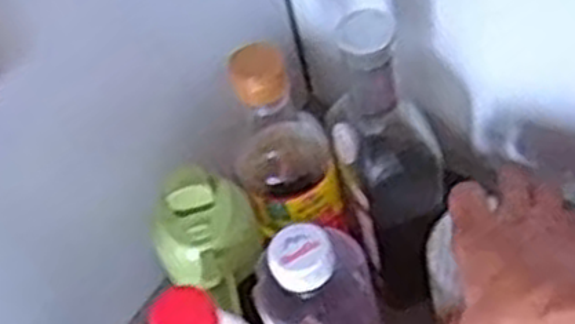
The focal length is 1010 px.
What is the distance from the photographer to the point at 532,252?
545 millimetres

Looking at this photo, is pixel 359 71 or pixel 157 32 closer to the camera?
pixel 359 71

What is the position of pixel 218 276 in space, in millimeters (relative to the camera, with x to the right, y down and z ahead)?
(-40, 67, 607)

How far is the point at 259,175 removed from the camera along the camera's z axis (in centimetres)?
66.0

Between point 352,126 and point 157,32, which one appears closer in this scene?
point 352,126

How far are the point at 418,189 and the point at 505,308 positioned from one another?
15.1 cm

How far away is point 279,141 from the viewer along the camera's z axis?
670 mm

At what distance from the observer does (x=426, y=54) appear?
0.685 meters

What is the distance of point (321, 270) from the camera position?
521 millimetres

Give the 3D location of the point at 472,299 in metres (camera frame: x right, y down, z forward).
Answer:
(0.105, 0.078, 0.565)

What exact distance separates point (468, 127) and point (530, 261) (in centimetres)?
19.7

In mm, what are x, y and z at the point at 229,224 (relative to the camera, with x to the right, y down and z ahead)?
(-34, 37, 616)

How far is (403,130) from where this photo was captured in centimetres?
62.1

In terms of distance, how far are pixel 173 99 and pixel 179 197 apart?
15.7cm

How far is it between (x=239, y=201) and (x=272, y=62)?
8.8 cm

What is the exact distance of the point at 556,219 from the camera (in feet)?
1.915

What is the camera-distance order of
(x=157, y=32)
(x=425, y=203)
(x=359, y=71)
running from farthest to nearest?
(x=157, y=32), (x=425, y=203), (x=359, y=71)

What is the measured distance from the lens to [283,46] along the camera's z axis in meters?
0.767

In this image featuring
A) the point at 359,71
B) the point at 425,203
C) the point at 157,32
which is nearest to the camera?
the point at 359,71

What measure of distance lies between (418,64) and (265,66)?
0.475ft

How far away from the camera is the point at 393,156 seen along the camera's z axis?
0.635 m

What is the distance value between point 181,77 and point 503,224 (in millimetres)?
293
